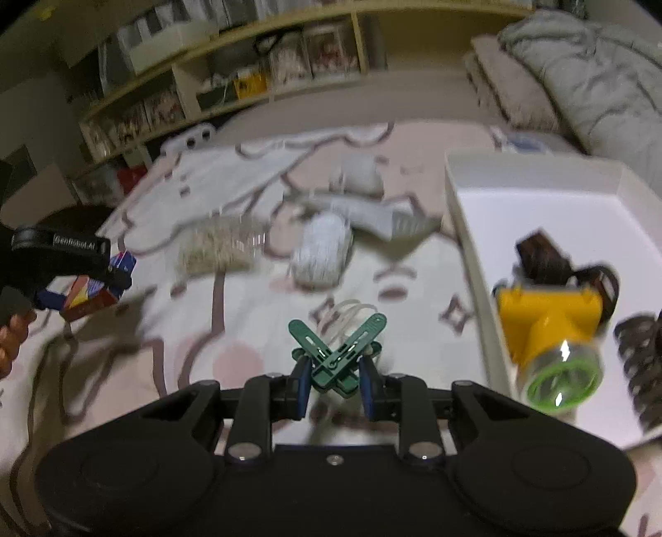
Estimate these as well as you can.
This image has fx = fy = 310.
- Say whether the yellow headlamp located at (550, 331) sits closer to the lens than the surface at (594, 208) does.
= yes
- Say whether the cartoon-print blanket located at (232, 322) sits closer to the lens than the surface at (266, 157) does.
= yes
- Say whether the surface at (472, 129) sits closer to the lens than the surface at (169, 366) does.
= no
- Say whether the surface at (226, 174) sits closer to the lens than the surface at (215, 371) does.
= no
